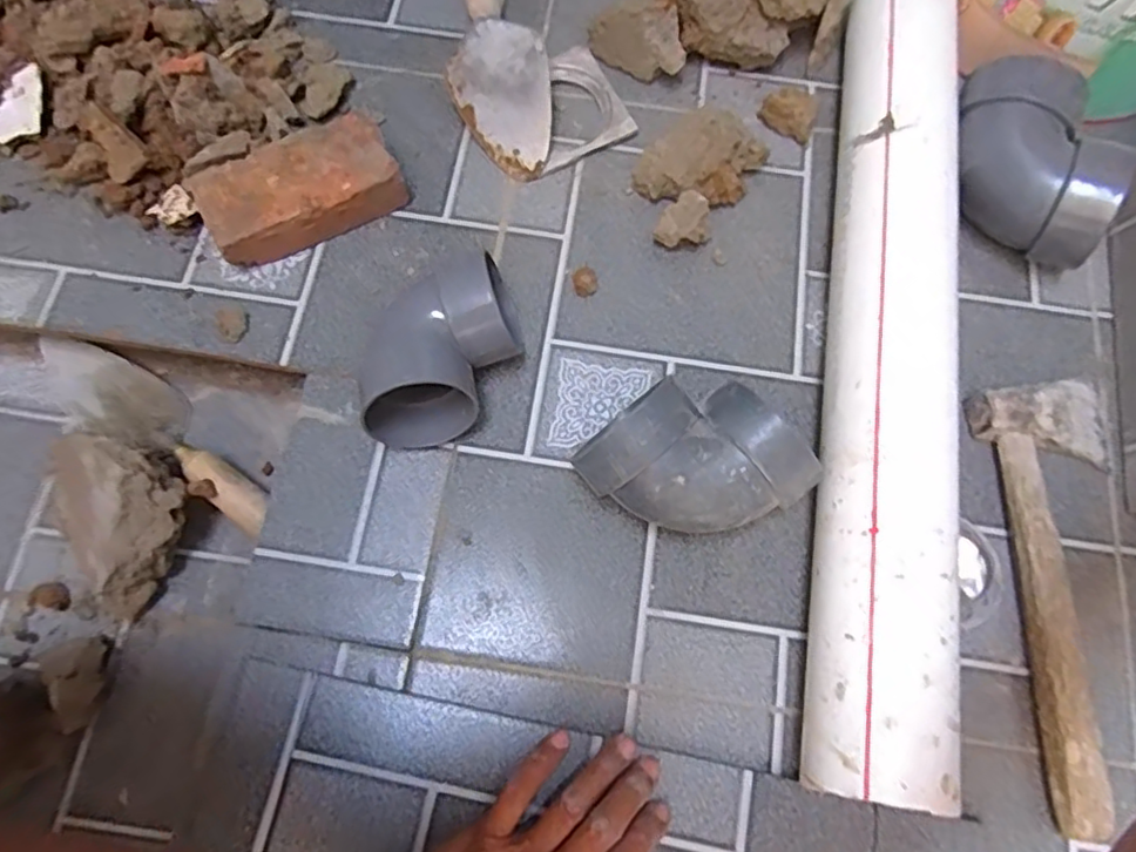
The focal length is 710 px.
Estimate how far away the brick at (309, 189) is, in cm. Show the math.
Edges: (207, 229), (392, 153)
Physical span: about 16.3 cm
Span in pixels = sqrt((392 - 207)^2 + (229 - 153)^2) = 200 px
Distance from the camera = focal length * physical span / span in pixels = 710 * 16.3 / 200 = 57.9 cm
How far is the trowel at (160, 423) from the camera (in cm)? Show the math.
Edges: (42, 354), (266, 493)
Physical span: about 22.0 cm
Span in pixels = sqrt((266 - 42)^2 + (493 - 354)^2) = 264 px
Distance from the camera = focal length * physical span / span in pixels = 710 * 22.0 / 264 = 59.2 cm
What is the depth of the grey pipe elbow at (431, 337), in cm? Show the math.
Edges: (492, 258), (371, 437)
Physical span: about 15.8 cm
Span in pixels = sqrt((492 - 371)^2 + (437 - 258)^2) = 216 px
Distance from the camera = focal length * physical span / span in pixels = 710 * 15.8 / 216 = 51.9 cm
